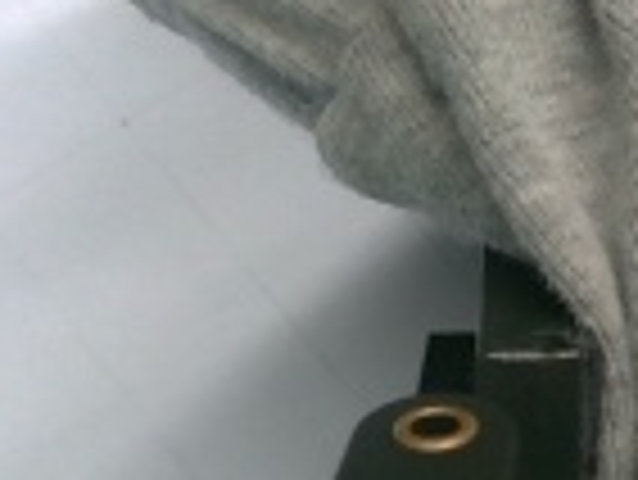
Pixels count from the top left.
Prompt: For this image, is the spot at pixel (237, 151) less than 10 cm away from the camera?
Response: Nope

Prompt: Work out how far the spot at pixel (24, 423) is from the camera's viewpoint. Roughly is fine. Reply in plain English.
Response: Measured from the camera, the spot at pixel (24, 423) is 18 cm away.

Prompt: Can you estimate how far the spot at pixel (355, 350) is from the spot at pixel (24, 423)? Roughly is fine. Reply in plain English.
Response: The actual distance between the spot at pixel (24, 423) and the spot at pixel (355, 350) is close to 6 cm.

Prompt: Is the spot at pixel (522, 251) less than 7.6 cm out from the lens?
Response: Nope

Prompt: What distance is there between the spot at pixel (42, 364) and the spot at pixel (92, 450)? Roughly is fine. Reply in plain English.
Response: The direct distance between the spot at pixel (42, 364) and the spot at pixel (92, 450) works out to 2 cm.

Prompt: Say which is nearer to the lens: the spot at pixel (92, 450) or the spot at pixel (192, 70). Reply in plain English.
Response: The nearer to the camera, of the spot at pixel (92, 450) and the spot at pixel (192, 70), is the spot at pixel (92, 450).

Prompt: Estimate depth: the spot at pixel (355, 350). Roughly is fine. Reply in plain English.
Response: Looking through the camera, the spot at pixel (355, 350) is about 18 cm away.

Prompt: Based on this photo, what's the distance between the spot at pixel (192, 70) and the spot at pixel (522, 251)? Roughly is fine. Reply in plain English.
Response: Measured in 3D, the distance from the spot at pixel (192, 70) to the spot at pixel (522, 251) is 12 cm.

